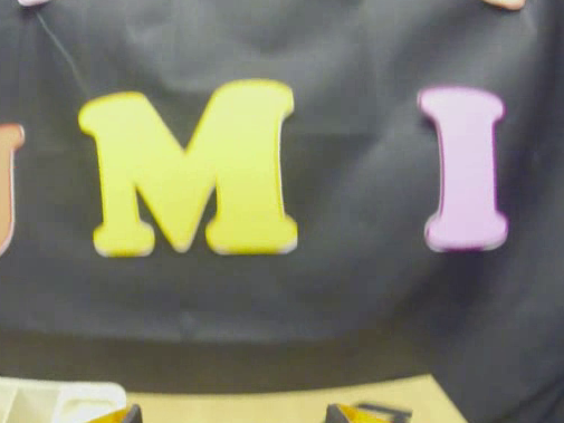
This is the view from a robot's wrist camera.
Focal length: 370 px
Input: For this image, determine the depth of the surface at (59, 364).
(A) 0.314 metres
(B) 0.593 metres
Output: B
Input: how far is the surface at (379, 344) from the surface at (274, 77) in real life
(A) 1.136 metres
(B) 0.398 metres
(C) 0.801 metres
(D) 0.565 metres
Output: D
Input: Which of these two is further from the camera: the surface at (274, 77), the surface at (379, 344)?
(A) the surface at (274, 77)
(B) the surface at (379, 344)
Output: B
Input: Is the surface at (267, 22) further away from the camera than the surface at (239, 409)?
(A) No
(B) Yes
Output: A
Input: What depth does the camera see the surface at (106, 261) at?
(A) 0.595 metres
(B) 0.310 metres
(C) 2.195 metres
(D) 1.142 metres
Output: A
Input: how far the surface at (267, 22) from the surface at (239, 409)
(A) 2.741 metres
(B) 1.484 metres
(C) 0.804 metres
(D) 0.435 metres
Output: C
Input: So how far away from us is the surface at (340, 131) in this picture?
(A) 0.347 metres
(B) 1.586 metres
(C) 0.576 metres
(D) 0.956 metres
Output: C
